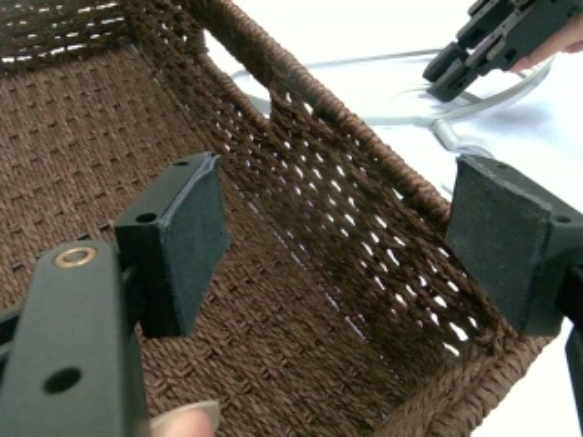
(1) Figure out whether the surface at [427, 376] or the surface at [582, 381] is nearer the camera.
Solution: The surface at [582, 381].
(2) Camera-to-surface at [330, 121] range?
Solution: Approx. 16.7 cm.
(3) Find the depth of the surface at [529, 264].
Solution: Approx. 8.0 cm.
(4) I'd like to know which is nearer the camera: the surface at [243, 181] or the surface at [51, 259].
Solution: The surface at [51, 259].
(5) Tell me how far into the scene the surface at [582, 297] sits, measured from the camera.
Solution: Approx. 7.2 cm.
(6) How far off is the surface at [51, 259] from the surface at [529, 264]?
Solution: Approx. 9.4 cm.
